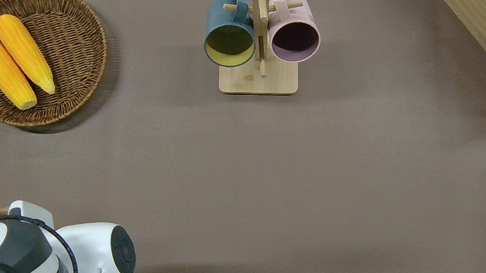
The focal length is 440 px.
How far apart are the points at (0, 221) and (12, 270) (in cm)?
6.5
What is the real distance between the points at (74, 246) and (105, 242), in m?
0.041
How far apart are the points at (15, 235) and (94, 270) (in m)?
0.112
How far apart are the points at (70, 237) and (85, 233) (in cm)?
2.0
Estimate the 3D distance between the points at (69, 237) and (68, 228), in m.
0.024
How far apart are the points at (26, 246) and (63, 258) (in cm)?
10.3
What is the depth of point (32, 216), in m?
0.632
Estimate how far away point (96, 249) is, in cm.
54.9
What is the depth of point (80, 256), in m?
0.549
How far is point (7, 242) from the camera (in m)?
0.450
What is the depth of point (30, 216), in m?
0.628
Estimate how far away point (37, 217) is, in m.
0.638
